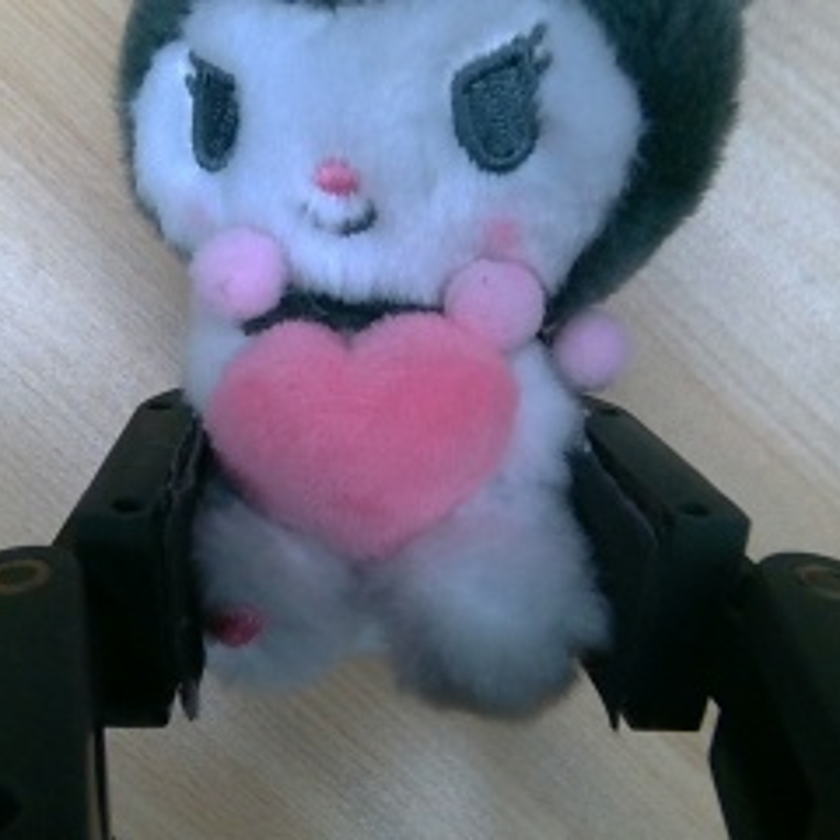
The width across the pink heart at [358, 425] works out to 2.4 centimetres.
